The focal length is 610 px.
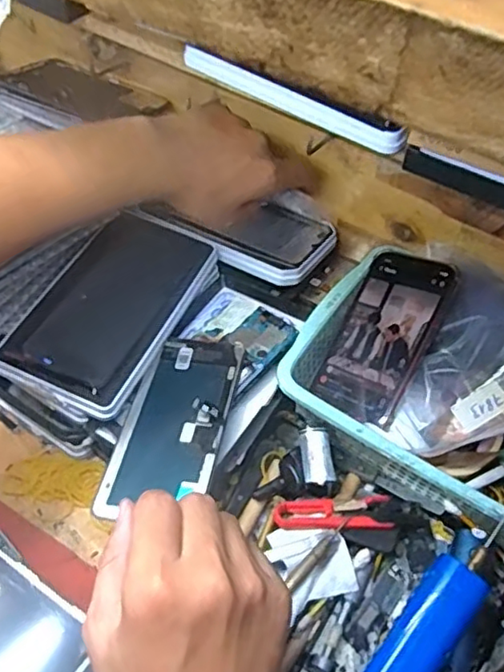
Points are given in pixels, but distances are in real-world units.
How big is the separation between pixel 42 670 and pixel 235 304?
294 mm

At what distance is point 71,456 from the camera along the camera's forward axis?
0.48 metres

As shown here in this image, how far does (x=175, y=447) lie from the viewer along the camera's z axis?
0.42m

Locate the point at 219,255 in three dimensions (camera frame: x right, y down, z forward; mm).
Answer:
(-27, -70, 536)

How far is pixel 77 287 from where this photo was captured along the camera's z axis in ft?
1.65

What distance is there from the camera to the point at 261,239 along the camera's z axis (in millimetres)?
600

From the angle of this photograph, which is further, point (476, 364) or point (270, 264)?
point (270, 264)

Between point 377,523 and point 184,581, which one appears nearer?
point 184,581

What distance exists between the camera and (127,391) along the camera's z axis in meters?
0.45

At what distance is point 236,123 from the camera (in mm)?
478

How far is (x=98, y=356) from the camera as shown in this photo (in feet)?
1.54

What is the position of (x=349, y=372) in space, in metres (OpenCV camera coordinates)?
(0.076, 0.029, 0.477)

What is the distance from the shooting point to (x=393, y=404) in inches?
17.63

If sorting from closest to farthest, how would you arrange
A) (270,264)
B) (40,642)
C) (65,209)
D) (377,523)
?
(40,642)
(65,209)
(377,523)
(270,264)

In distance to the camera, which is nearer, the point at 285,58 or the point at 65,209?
the point at 285,58

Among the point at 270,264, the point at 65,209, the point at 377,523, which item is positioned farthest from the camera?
the point at 270,264

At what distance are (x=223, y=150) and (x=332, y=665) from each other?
0.36 metres

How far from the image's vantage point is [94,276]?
51.4 centimetres

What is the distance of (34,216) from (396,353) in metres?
0.27

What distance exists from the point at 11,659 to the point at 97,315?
247 millimetres

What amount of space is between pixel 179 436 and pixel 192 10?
1.131ft

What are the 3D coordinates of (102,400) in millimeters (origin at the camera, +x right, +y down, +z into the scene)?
(-105, 46, 435)

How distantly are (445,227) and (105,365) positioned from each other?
0.975 feet
